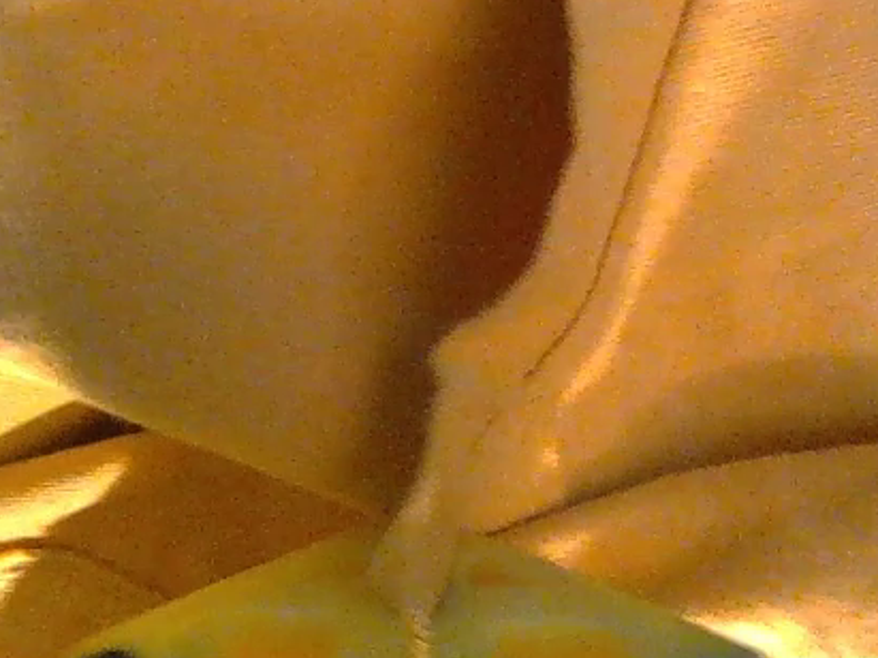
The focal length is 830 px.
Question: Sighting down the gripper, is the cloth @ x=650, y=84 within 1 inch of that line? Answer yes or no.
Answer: No

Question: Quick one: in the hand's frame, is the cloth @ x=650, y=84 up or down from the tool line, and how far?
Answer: 4.8 cm up

